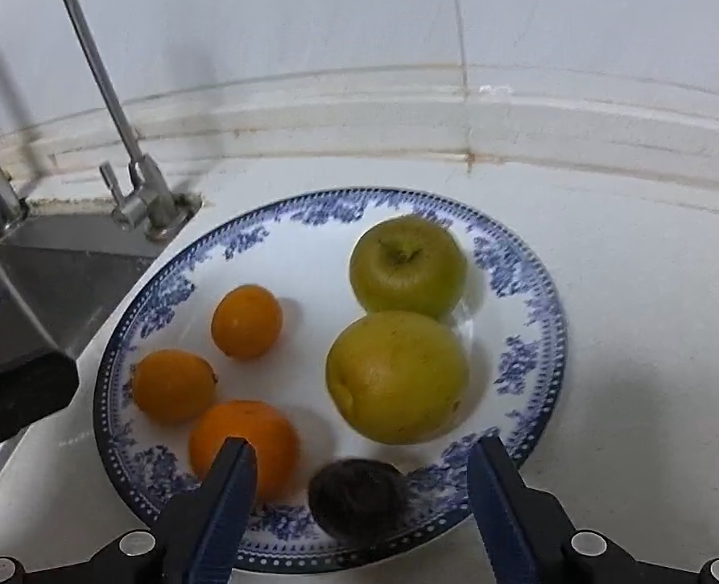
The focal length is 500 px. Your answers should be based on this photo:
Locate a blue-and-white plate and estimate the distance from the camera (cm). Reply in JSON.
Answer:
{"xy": [539, 308], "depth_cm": 20.7}

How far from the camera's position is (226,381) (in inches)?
8.69

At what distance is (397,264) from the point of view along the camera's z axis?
19.8 cm

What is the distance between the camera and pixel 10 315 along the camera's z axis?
0.34 m

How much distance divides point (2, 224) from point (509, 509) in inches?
23.20

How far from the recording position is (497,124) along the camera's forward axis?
1.013 ft

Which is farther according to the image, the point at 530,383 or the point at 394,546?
the point at 530,383

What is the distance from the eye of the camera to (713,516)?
13.4 centimetres

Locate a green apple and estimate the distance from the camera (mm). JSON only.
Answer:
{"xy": [406, 267], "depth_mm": 197}

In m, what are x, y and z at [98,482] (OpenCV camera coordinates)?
(-0.119, 0.085, 0.192)

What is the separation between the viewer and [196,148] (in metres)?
0.41

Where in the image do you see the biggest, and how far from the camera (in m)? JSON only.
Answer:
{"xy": [274, 442], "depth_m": 0.167}

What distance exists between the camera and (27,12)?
0.37 meters

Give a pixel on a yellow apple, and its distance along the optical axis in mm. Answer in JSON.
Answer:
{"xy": [395, 376], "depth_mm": 159}

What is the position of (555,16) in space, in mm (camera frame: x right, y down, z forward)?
(120, -171, 255)

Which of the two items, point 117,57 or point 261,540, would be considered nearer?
point 261,540

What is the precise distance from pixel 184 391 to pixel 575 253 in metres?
0.20

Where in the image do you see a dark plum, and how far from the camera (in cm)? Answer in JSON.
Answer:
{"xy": [358, 498], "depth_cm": 13.9}

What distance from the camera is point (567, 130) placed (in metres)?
0.29

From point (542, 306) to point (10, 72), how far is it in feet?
1.97

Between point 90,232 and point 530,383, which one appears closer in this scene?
point 530,383

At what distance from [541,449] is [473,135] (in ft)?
0.73
